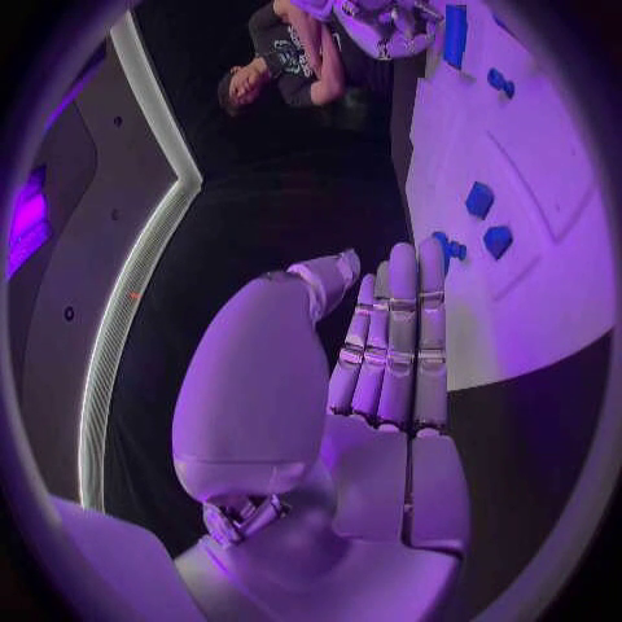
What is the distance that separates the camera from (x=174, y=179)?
0.935m

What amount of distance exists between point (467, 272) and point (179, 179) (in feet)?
5.370

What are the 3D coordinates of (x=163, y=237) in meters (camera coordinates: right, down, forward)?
(-1.098, -0.436, 0.969)

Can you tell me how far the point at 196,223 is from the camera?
968 millimetres

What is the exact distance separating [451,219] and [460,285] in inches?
3.08

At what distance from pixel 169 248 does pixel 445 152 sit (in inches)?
58.23

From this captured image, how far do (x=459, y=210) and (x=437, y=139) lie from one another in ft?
0.421

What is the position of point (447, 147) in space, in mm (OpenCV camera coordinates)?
(190, -190, 168)

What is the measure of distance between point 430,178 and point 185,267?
112.7 centimetres

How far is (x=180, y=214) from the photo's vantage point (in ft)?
3.390

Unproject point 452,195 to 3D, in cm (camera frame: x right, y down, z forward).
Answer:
(18.7, -12.7, 17.6)

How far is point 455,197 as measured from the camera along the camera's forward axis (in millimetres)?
170

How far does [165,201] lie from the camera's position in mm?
924

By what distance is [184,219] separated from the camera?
3.404 feet

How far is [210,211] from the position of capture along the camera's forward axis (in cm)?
96.4

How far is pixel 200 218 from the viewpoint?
976 mm

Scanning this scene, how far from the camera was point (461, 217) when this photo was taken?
0.159 m
